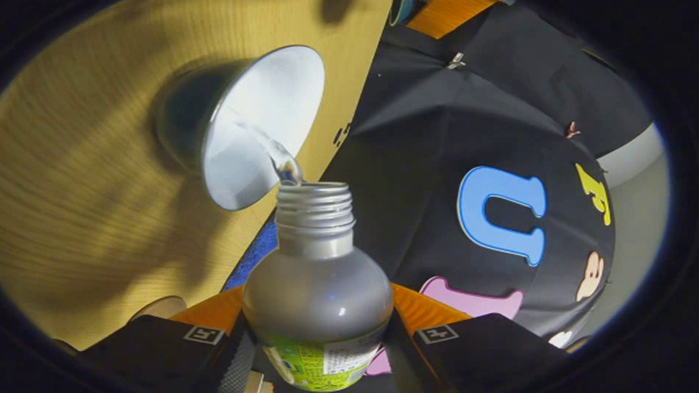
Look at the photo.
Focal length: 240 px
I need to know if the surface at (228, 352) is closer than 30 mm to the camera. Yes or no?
no
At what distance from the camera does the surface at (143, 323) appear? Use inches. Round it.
2 in
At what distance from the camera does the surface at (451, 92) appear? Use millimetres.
665 mm
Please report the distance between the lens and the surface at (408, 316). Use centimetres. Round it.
10 cm
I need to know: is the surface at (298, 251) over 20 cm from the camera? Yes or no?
no
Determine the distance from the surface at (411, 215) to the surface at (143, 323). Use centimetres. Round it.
65 cm
